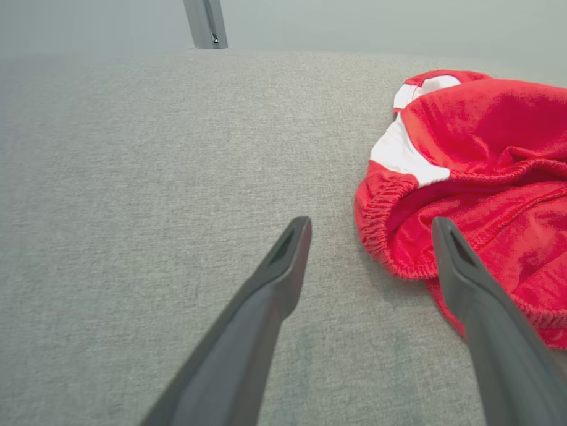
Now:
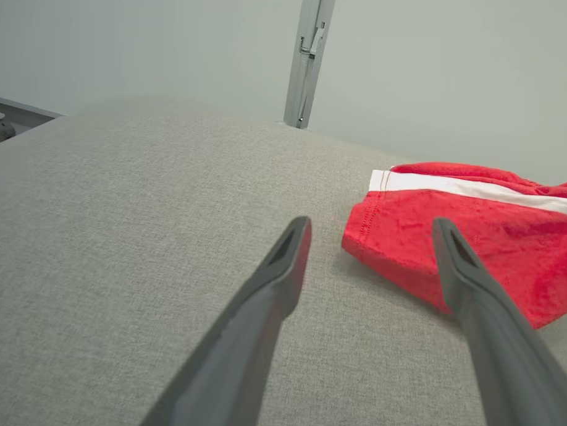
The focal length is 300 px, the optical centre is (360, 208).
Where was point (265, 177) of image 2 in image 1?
[149, 131]
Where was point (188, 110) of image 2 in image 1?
[32, 66]
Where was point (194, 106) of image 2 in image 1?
[42, 56]
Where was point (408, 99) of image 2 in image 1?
out of view
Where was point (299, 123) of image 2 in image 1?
[216, 44]
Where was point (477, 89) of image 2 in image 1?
out of view
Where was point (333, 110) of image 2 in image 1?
[251, 12]
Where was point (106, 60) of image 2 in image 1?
out of view
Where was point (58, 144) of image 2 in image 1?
out of view
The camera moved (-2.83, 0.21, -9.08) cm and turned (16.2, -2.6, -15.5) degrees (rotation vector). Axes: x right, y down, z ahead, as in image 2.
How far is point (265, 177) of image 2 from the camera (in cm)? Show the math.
In image 1: (149, 131)
Lens distortion: small
Without the rotation = (149, 131) rotated by (-16.2, 2.6, 15.5) degrees = (194, 170)
Disparity in x = 194 - 265 = -71 px
Pixels from centre = 194 - 360 = -166 px
Depth = (focal length · move right - pixels from centre · move ahead) / disparity = (300 · (-2.83) - (-166) · (-9.08)) / (-71) = (-849 - 1507.28) / (-71) = -2356.28 / (-71) = 33.2 cm
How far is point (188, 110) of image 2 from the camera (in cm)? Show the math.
In image 1: (32, 66)
Lens distortion: too large to triangulate
Depth ≈ 42.1 cm
